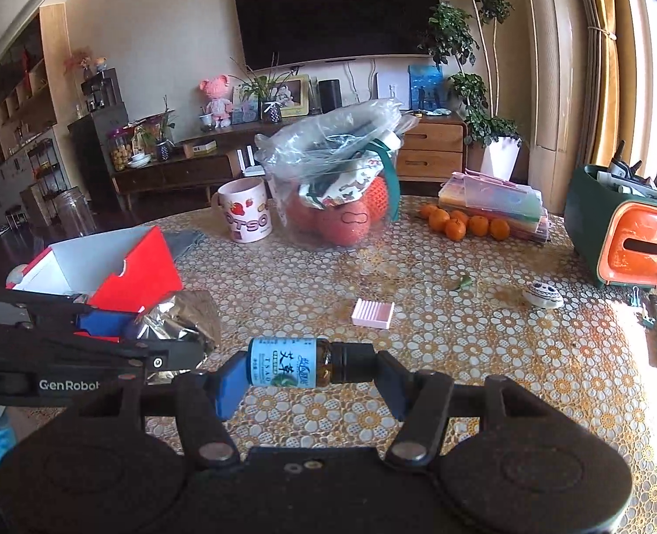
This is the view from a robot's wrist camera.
Question: Am I right that the spot at (x=136, y=94) is closer to the camera than the spot at (x=507, y=249), or not?
Answer: no

Question: distance from the spot at (x=466, y=228) to the spot at (x=507, y=249)? In centimetres, please. Digits only.
Answer: 8.1

Question: How far is the spot at (x=466, y=228) from me, looking through this camera? In centimetres, please. Digits only.
Answer: 50.7

Question: What's the camera depth reading for the spot at (x=248, y=78)? In centimetres, please. Digits only.
Answer: 179.6

Question: Which would the camera see as farther away: the spot at (x=571, y=148) or the spot at (x=45, y=203)?
Answer: spot at (x=45, y=203)

Question: Guess how far the spot at (x=430, y=399) is from the lens. In centimetres, please. Digits only.
Answer: 7.7

Question: Based on this photo, what's the distance between the spot at (x=430, y=399) and the spot at (x=136, y=94)? In centimetres, please. Digits only.
Answer: 284.1

